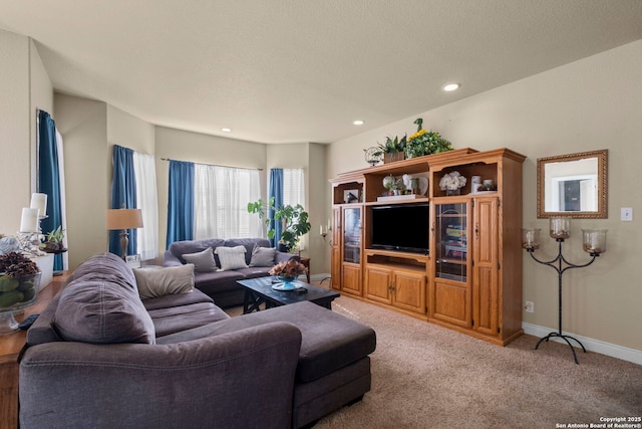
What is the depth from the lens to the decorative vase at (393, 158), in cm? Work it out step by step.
Edge pixels: (382, 159), (405, 155)
Physical span across the line of sight: about 30.8 cm
Span in the image = sqrt((405 - 382)^2 + (159 - 155)^2) = 23 px
Focal length: about 290 px
Distance from the camera = focal length * physical span / span in the image = 290 * 30.8 / 23 = 388.3 cm
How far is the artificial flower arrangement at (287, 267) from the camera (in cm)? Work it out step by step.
Edge pixels: (270, 269), (305, 270)
Physical span across the line of sight: about 37.3 cm
Span in the image = sqrt((305 - 270)^2 + (270 - 269)^2) = 35 px
Distance from the camera = focal length * physical span / span in the image = 290 * 37.3 / 35 = 309.1 cm
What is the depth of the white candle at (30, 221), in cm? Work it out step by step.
Edge pixels: (29, 207), (29, 233)
Physical span across the line of sight: about 17.1 cm
Span in the image = 233 - 207 = 26 px
Distance from the camera = focal length * physical span / span in the image = 290 * 17.1 / 26 = 190.7 cm
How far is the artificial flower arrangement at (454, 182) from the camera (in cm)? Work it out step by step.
Edge pixels: (439, 180), (466, 180)
Physical span across the line of sight: about 31.3 cm
Span in the image = 466 - 439 = 27 px
Distance from the camera = focal length * physical span / span in the image = 290 * 31.3 / 27 = 336.2 cm
